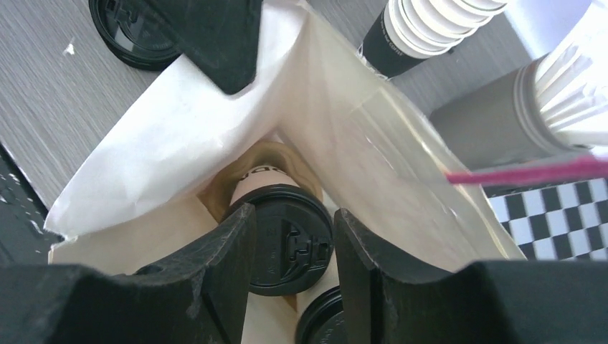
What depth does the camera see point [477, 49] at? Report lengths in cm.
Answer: Approximately 49.1cm.
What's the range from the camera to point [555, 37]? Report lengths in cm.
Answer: Approximately 50.8cm.
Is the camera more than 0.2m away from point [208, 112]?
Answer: No.
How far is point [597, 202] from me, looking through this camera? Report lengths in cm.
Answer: Approximately 49.1cm.
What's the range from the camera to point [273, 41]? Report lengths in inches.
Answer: Approximately 4.1in.
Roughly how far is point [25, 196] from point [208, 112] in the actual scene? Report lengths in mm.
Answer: Approximately 310mm.
